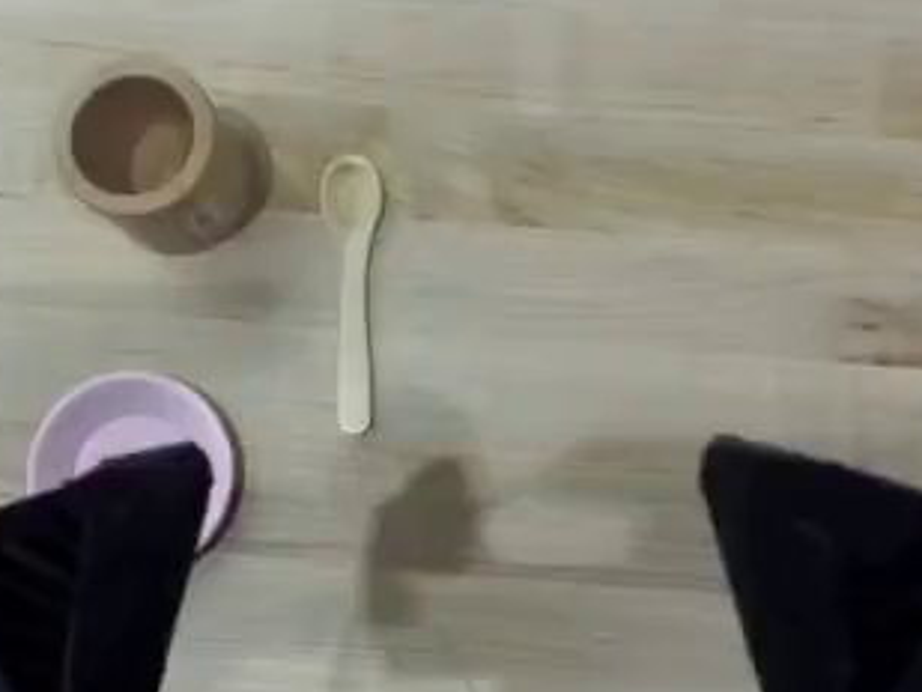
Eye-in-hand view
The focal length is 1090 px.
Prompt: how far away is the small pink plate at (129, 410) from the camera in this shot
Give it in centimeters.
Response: Roughly 42.3 cm from the viewpoint.

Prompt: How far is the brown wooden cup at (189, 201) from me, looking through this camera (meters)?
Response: That's 0.387 m.

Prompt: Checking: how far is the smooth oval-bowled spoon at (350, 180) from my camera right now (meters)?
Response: Maybe 0.433 m.

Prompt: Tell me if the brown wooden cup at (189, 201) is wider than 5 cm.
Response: Yes.

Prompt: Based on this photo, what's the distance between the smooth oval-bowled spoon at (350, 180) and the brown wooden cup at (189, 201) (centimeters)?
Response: Approximately 7.2 cm.

